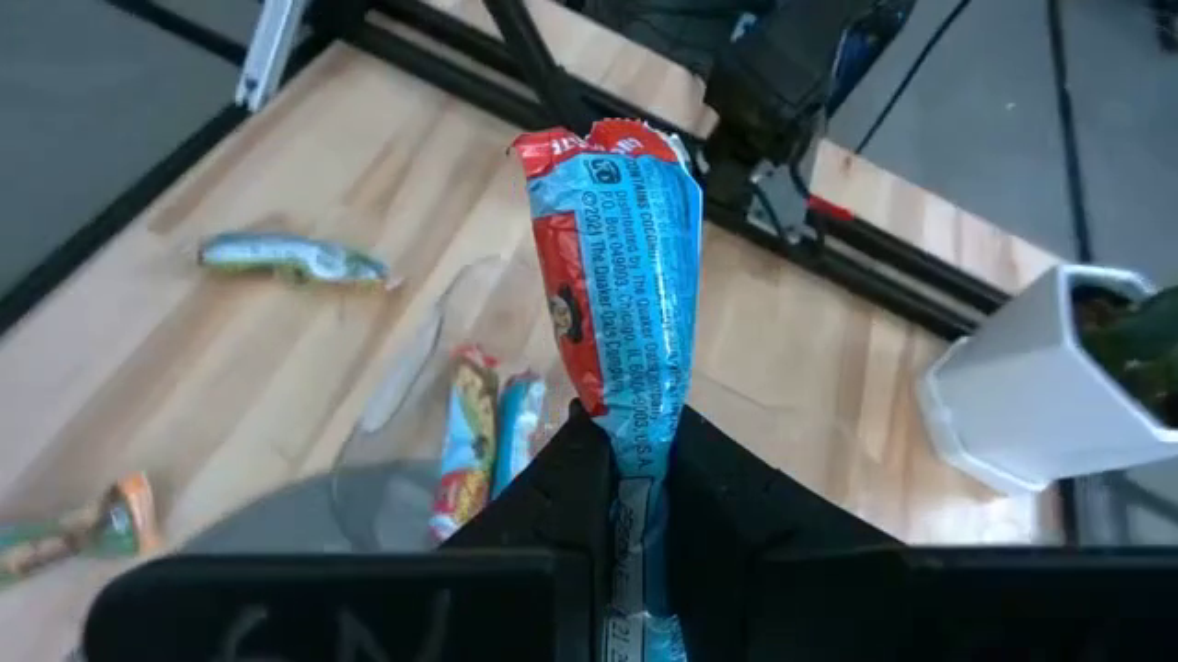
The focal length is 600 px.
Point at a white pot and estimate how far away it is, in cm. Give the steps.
Pixel: (1033, 420)
Edge pixels: (1023, 292), (1070, 475)
Size in pixels = sqrt((1070 - 1023)^2 + (475 - 292)^2) = 189 px
Physical size ≈ 13.6 cm
Distance = focal length * physical size / size in pixels = 600 * 13.6 / 189 = 43.2 cm
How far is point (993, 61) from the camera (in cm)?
259.0
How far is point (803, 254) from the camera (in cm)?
53.2
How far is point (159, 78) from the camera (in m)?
1.433
